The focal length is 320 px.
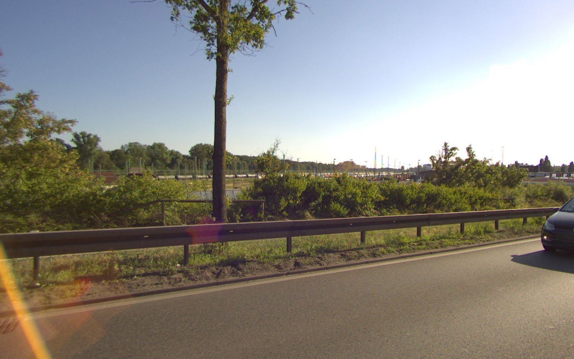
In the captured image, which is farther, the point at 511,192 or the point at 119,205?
the point at 511,192

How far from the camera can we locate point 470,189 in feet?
57.9

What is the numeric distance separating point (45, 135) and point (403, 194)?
44.1 ft

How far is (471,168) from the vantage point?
2343cm

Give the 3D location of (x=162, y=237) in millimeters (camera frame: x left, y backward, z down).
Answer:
(1878, -4864, 852)

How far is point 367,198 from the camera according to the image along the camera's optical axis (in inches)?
512

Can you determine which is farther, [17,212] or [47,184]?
[47,184]

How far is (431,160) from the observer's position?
21184 mm

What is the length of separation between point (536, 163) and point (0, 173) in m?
74.9

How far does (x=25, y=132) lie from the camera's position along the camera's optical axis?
1015 cm

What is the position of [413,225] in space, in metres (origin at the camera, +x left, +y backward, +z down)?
(-3.37, -8.33, 1.16)

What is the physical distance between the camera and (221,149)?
631 centimetres

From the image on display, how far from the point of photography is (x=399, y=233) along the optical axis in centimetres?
850

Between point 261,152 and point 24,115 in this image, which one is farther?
point 261,152

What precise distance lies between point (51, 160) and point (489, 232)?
1381cm

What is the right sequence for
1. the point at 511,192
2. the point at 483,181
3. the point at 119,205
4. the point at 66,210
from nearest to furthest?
the point at 66,210, the point at 119,205, the point at 511,192, the point at 483,181

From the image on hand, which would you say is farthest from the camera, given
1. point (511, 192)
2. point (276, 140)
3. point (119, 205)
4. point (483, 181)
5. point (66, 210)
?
point (483, 181)

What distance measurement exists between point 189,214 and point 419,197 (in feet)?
33.7

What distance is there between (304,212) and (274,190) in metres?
1.40

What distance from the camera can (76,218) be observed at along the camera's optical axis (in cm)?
833

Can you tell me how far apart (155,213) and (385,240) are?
6.19m

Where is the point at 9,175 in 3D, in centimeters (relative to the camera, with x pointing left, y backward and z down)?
(732, -863, -9)

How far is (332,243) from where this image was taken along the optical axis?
7.07 meters
